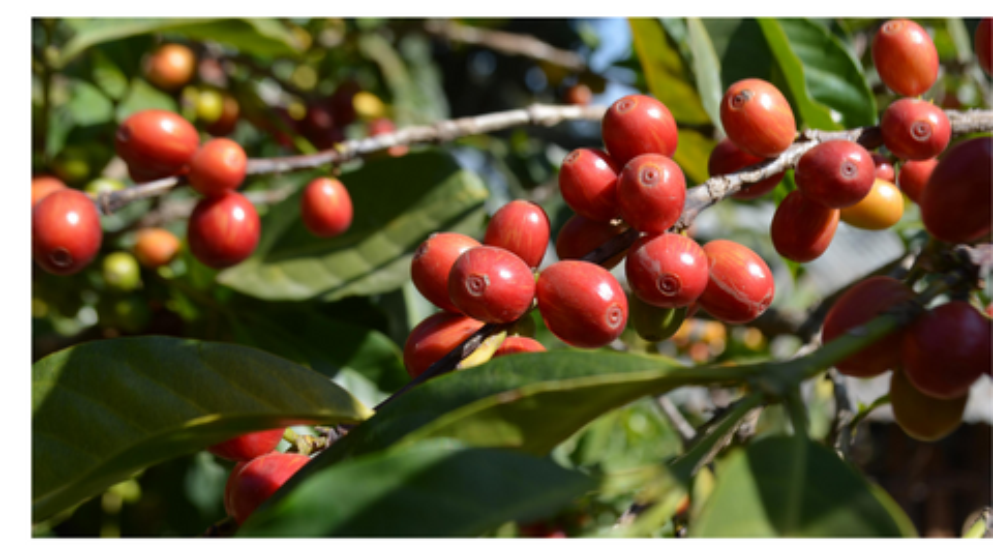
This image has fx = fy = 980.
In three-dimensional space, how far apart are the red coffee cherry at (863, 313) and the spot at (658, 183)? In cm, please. approximately 3.7 cm
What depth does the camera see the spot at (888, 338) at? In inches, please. approximately 5.8 in
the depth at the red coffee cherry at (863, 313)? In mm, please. approximately 150 mm
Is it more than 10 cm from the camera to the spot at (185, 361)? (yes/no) yes
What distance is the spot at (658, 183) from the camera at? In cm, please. approximately 15.6 cm
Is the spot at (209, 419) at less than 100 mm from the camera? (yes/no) no
